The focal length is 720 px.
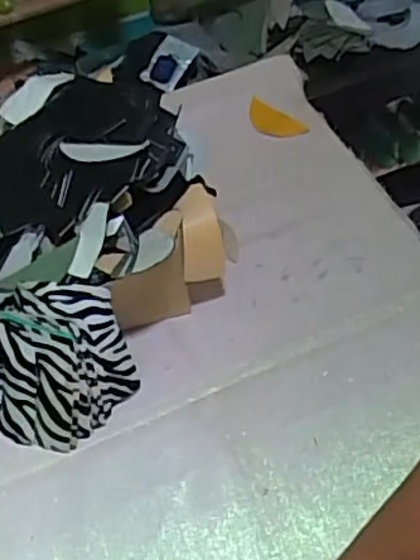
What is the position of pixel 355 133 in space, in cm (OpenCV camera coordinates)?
(32.6, -32.8, 161.9)

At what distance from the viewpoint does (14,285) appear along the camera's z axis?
78.8 cm

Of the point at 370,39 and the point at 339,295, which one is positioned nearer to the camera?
the point at 339,295

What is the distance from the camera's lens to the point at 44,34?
1.401 m

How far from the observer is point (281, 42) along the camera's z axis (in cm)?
131.8

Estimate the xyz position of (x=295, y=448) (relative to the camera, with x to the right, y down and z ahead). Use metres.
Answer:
(0.090, 0.177, 0.743)

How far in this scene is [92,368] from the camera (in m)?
0.760

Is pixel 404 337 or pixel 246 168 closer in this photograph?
pixel 404 337

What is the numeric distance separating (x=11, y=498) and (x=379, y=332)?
0.438 m

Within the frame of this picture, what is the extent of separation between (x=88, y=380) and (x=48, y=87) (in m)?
0.375

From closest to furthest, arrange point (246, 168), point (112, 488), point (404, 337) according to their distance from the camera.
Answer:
point (112, 488) < point (404, 337) < point (246, 168)

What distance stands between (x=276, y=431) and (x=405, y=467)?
0.452ft

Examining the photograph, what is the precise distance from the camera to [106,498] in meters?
0.729

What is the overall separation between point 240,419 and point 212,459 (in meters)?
0.054

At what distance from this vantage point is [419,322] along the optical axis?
823 millimetres

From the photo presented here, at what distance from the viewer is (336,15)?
4.453ft

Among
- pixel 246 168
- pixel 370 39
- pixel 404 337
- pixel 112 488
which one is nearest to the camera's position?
pixel 112 488

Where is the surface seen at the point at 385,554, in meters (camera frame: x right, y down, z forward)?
(0.121, 0.189, 0.480)

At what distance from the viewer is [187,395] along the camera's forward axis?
0.798 meters

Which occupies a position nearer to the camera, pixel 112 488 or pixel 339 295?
pixel 112 488

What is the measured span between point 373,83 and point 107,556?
3.105ft

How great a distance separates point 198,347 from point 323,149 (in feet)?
1.191

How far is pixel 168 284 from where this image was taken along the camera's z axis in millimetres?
808
